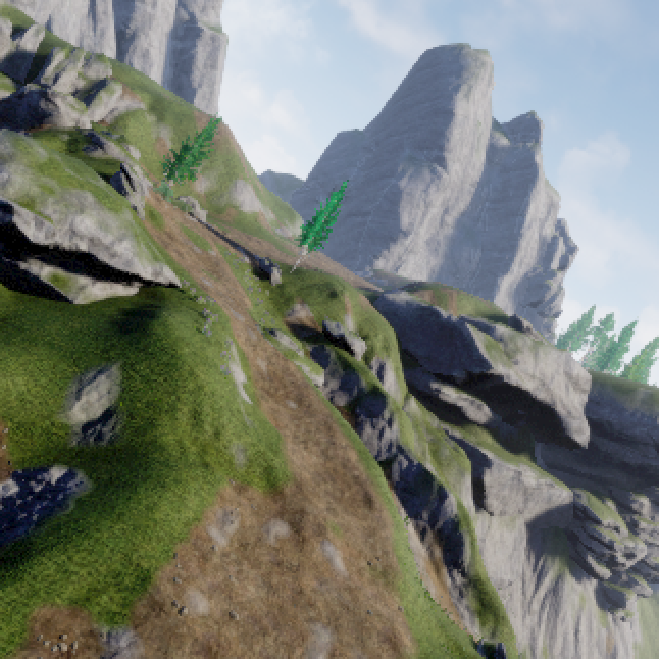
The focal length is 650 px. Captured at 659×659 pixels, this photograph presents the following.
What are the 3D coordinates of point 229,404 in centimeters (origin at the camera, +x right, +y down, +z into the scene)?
(-508, 356, 3264)

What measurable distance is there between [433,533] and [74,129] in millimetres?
43467

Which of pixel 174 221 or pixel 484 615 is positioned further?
pixel 174 221

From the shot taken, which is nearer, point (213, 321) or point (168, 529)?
point (168, 529)

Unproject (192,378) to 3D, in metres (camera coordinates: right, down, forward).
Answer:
(-6.73, 2.22, 31.64)

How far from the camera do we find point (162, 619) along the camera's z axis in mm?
20827

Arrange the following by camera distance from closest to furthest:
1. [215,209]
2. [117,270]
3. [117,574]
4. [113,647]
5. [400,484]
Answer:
[113,647]
[117,574]
[117,270]
[400,484]
[215,209]

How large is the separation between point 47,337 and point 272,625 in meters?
16.8

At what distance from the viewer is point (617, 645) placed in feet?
274

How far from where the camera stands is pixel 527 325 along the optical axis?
78.1m

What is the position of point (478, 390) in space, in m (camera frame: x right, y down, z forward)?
(15.27, 5.94, 71.10)

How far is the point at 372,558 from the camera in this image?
103 ft

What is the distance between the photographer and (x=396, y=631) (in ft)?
89.7

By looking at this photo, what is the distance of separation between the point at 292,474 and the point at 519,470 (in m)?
43.7

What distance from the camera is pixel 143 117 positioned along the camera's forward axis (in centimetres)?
6921

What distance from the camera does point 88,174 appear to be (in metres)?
38.7

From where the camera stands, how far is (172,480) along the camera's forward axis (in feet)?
86.7

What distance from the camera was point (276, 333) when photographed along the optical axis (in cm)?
4609

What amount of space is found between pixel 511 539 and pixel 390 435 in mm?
30631

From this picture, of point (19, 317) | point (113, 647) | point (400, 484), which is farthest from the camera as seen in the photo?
point (400, 484)

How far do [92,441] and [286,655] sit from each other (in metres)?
11.4

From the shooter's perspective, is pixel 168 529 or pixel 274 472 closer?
pixel 168 529

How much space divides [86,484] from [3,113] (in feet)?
144
